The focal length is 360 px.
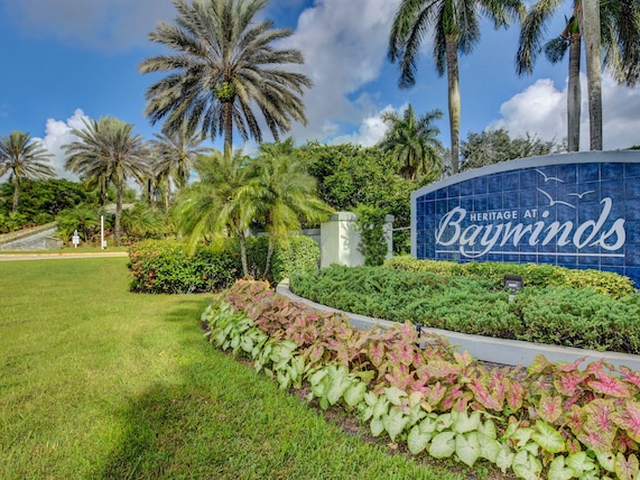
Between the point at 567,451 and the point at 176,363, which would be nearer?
the point at 567,451

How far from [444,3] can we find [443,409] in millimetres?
15332

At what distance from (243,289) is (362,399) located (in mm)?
3359

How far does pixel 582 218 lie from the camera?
6338mm

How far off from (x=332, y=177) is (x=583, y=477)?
13457 millimetres

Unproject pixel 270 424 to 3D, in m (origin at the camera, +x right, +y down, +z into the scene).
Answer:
(-0.36, 1.34, 2.58)

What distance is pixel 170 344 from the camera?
4488 mm

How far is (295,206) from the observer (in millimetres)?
8741

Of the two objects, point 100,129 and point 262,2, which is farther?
point 100,129

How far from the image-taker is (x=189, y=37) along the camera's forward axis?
1350 cm

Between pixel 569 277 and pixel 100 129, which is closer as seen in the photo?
pixel 569 277

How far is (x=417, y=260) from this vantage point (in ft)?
27.5

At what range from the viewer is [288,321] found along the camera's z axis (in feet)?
12.7

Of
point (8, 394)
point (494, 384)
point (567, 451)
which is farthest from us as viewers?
point (8, 394)

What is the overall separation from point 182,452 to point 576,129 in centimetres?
1573

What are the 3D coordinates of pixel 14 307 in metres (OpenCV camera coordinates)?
(-5.83, 1.29, 6.76)

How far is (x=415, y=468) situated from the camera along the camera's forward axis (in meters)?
2.08

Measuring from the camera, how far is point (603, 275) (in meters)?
5.64

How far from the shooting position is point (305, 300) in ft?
17.8

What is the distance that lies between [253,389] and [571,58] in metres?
16.5

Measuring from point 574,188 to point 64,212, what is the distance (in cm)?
3784

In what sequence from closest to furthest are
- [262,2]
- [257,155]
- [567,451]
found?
[567,451] → [257,155] → [262,2]

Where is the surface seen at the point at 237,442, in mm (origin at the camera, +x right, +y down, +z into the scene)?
(-553, 1346, 2364)
